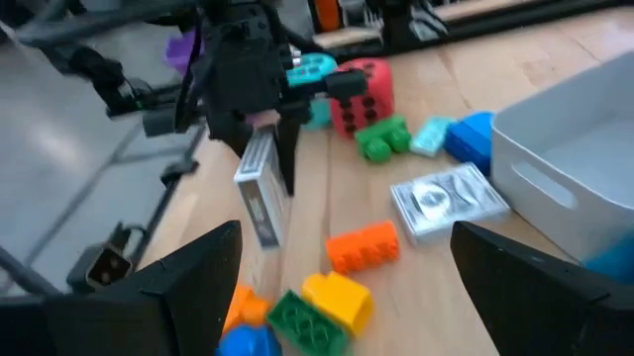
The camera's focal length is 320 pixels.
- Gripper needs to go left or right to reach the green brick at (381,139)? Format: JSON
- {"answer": "right"}
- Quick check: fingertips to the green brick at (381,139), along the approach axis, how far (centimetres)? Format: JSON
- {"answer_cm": 28.9}
